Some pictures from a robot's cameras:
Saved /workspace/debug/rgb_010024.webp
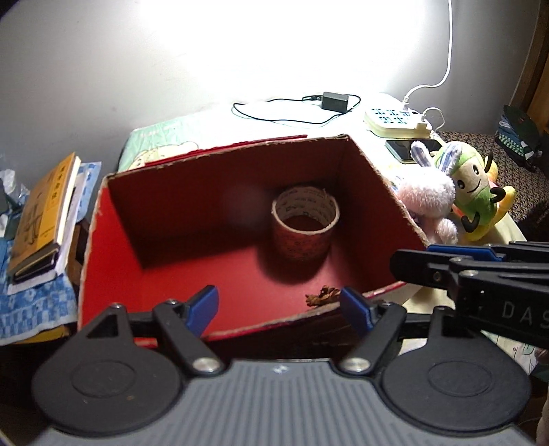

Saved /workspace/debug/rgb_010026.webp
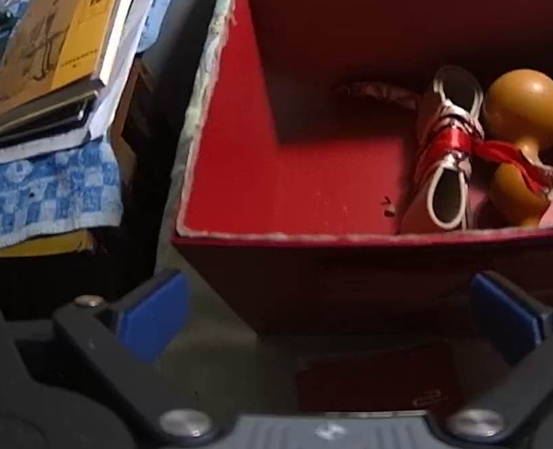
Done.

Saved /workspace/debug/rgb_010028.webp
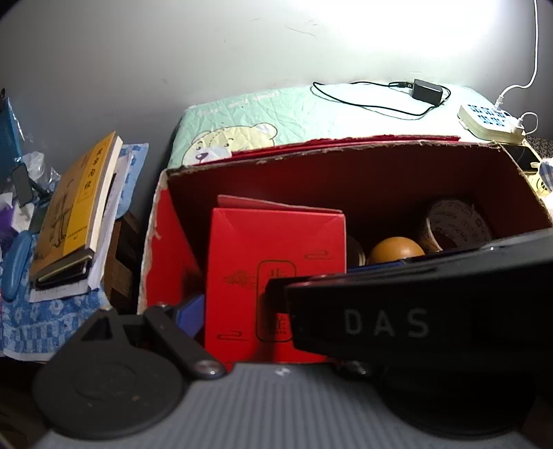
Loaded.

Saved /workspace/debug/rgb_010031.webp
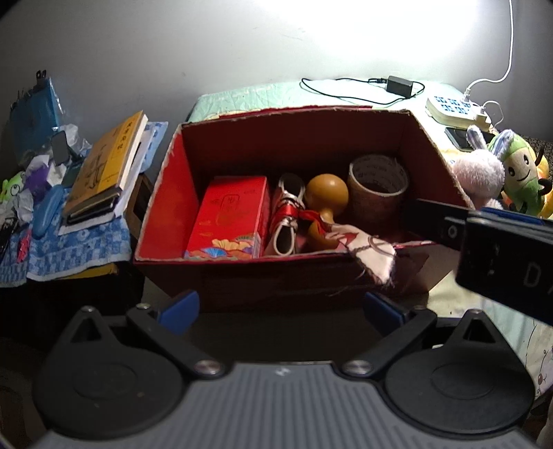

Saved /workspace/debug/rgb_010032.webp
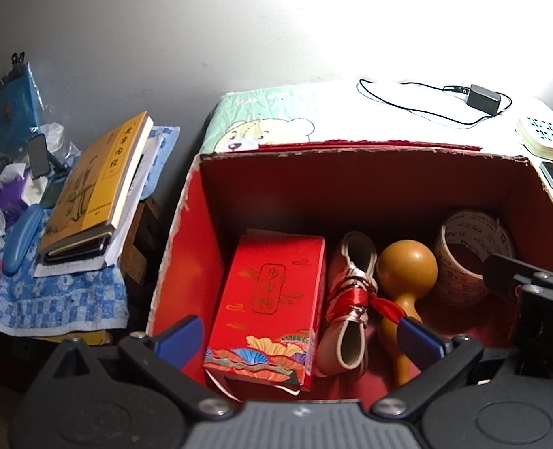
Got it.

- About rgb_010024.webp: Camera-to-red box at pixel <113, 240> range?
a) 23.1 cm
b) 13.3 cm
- a
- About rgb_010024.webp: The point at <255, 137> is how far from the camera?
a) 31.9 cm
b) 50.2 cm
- b
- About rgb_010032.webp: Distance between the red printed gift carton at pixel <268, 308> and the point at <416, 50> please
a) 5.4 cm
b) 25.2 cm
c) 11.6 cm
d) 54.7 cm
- d
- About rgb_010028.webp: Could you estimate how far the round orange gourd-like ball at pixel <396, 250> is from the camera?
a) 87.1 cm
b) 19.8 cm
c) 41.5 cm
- b
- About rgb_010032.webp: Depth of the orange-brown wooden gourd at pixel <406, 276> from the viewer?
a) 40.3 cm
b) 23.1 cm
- b
